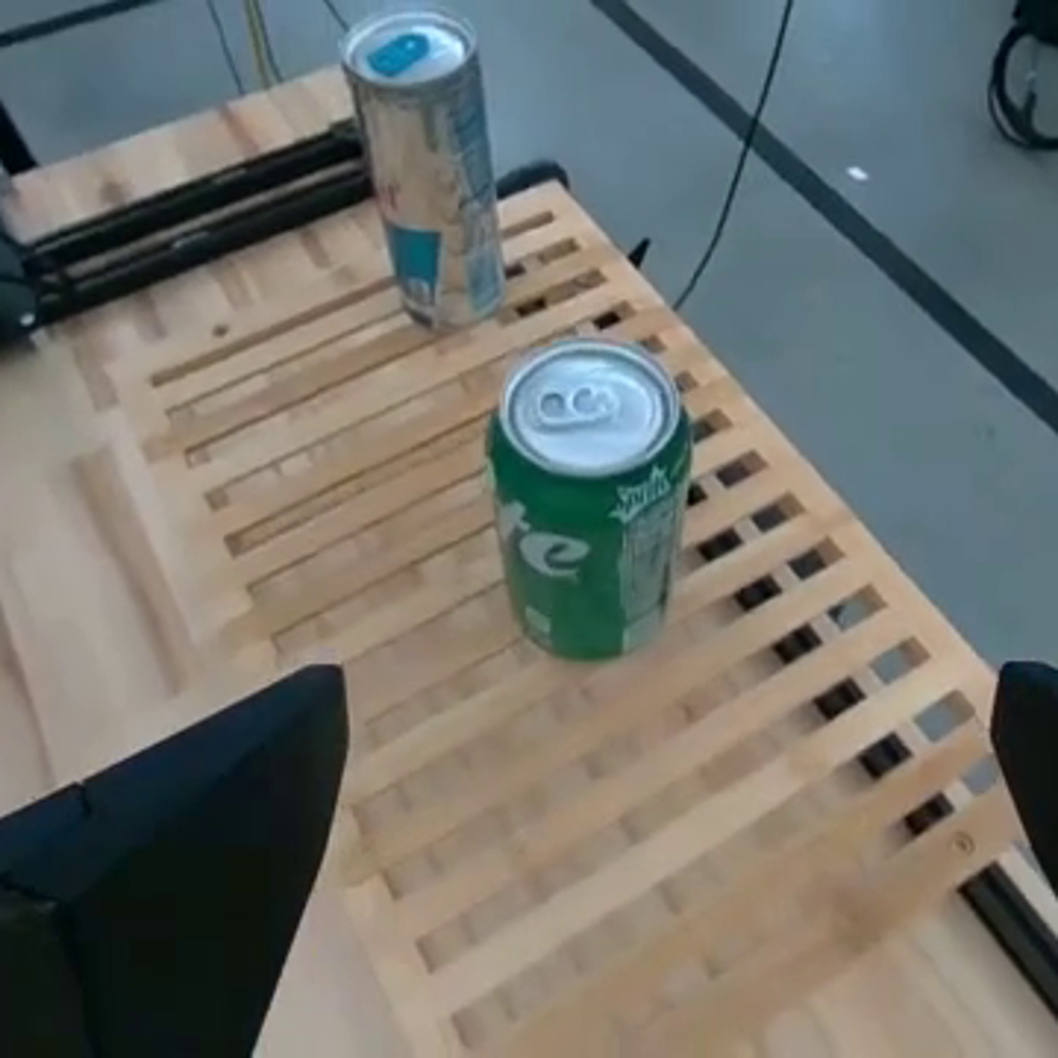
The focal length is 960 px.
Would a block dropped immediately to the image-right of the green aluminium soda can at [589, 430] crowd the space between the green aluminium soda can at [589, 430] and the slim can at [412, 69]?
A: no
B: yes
A: no
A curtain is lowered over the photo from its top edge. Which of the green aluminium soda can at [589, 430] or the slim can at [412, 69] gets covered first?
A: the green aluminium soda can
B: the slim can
B: the slim can
